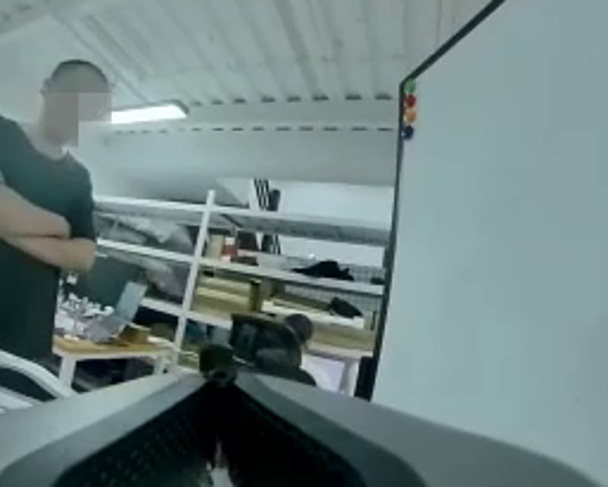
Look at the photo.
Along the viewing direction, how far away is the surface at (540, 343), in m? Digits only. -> 0.374
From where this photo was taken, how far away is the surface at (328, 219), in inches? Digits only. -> 98.8
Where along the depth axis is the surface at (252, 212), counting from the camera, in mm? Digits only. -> 2603
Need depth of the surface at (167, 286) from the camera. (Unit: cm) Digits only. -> 430.2
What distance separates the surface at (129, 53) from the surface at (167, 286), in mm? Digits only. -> 2867
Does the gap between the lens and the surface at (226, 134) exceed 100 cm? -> yep
